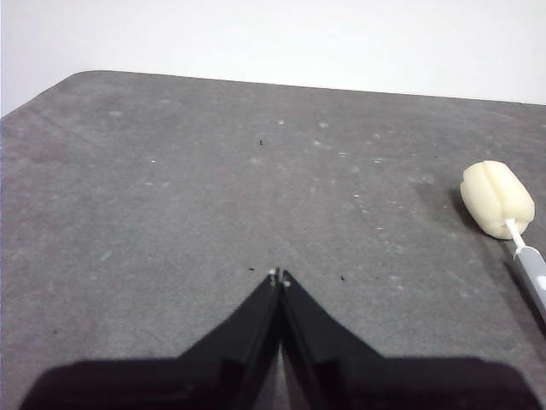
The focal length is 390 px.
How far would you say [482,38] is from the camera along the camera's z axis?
689mm

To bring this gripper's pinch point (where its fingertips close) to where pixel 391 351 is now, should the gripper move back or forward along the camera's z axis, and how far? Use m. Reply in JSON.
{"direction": "forward", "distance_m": 0.117}

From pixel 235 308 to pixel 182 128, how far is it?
322 millimetres

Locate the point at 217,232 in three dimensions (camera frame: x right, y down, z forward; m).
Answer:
(-0.054, 0.024, 0.337)

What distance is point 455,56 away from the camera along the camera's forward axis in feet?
2.315

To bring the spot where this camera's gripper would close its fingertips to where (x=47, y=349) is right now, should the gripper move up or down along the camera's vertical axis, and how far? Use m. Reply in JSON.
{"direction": "down", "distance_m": 0.059}

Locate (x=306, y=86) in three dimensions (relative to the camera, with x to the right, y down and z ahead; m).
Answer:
(0.051, -0.224, 0.730)

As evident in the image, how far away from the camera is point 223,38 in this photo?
68.0cm

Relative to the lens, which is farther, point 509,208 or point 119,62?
point 119,62

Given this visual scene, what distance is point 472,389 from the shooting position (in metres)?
0.052

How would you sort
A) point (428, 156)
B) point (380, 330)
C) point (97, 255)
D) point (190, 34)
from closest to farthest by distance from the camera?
1. point (380, 330)
2. point (97, 255)
3. point (428, 156)
4. point (190, 34)

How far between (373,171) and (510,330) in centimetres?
23.5

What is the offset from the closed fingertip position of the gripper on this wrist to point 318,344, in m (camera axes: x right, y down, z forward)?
(0.009, 0.003, -0.049)

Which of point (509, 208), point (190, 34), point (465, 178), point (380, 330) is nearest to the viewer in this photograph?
point (380, 330)

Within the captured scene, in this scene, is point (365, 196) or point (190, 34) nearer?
point (365, 196)

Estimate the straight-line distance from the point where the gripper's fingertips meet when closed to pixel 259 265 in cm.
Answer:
17.6

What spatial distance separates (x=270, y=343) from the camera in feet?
0.345

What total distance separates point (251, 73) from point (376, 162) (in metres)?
0.344

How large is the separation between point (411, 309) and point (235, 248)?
0.474ft

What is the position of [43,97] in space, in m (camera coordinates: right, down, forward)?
(-0.348, -0.159, 0.572)

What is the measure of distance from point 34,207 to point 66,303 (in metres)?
0.131

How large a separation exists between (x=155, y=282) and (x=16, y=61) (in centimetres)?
63.5

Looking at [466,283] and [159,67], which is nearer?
[466,283]

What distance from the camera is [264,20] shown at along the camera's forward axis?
66.7 centimetres

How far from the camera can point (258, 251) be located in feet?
1.053

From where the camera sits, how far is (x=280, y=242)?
335 mm

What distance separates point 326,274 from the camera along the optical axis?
12.02 inches
